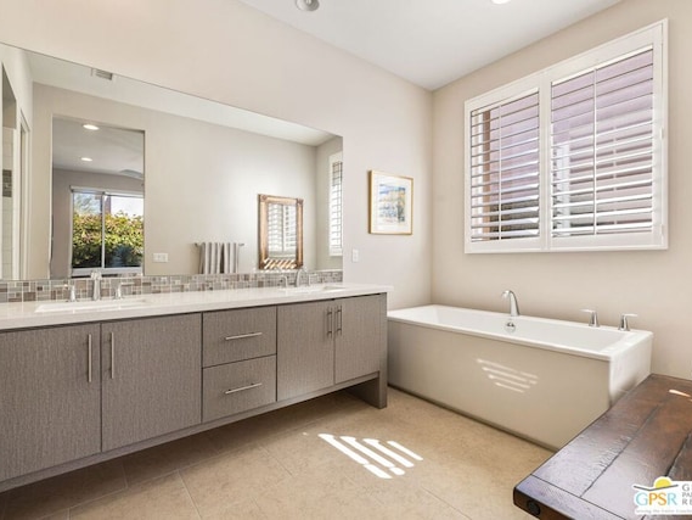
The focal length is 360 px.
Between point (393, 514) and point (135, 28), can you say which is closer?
point (393, 514)

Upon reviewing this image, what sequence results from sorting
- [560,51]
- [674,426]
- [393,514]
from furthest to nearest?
[560,51] → [393,514] → [674,426]

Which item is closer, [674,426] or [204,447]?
[674,426]

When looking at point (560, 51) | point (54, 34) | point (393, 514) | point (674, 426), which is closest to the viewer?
point (674, 426)

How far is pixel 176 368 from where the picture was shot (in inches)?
68.3

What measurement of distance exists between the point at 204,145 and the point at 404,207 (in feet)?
6.19

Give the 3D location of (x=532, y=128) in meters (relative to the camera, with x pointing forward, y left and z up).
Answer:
(2.93, -1.52, 1.07)

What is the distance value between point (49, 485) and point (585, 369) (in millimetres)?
2787

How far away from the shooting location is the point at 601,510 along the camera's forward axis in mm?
881

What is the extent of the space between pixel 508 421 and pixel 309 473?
50.0 inches

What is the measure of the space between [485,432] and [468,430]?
10cm

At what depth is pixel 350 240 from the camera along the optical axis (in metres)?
3.12

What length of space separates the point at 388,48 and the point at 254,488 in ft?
10.5

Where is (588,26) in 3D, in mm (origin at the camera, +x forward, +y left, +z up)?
(2627, -1776, 1712)

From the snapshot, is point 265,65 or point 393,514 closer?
point 393,514

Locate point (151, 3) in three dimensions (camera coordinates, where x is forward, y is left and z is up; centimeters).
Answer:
(215, 113, 149)

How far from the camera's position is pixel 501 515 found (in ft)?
5.10

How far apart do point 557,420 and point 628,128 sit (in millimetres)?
1935

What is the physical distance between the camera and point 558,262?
2.82 meters

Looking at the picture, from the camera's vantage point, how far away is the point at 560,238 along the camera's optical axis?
9.13 ft

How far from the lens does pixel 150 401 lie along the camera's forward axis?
5.46 ft

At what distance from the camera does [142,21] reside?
2.12 m

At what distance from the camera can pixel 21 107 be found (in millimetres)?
1864
